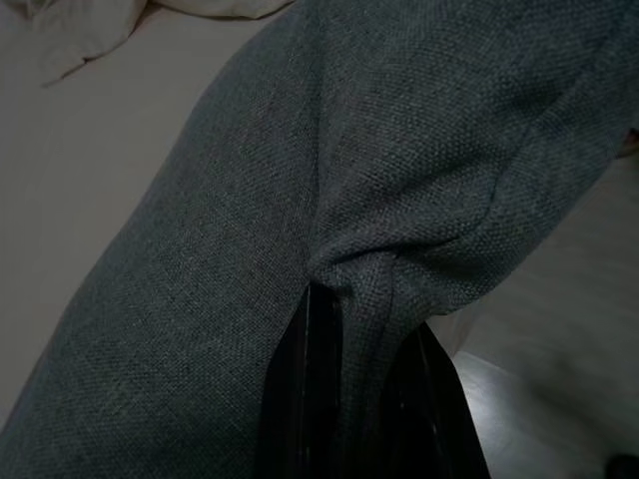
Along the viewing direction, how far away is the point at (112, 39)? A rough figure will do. About 66 cm from the camera.
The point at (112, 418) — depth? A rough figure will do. It's about 9 cm away.
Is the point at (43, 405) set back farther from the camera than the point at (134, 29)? no
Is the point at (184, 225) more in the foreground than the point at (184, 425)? no
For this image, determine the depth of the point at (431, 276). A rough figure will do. About 8 cm from the camera.
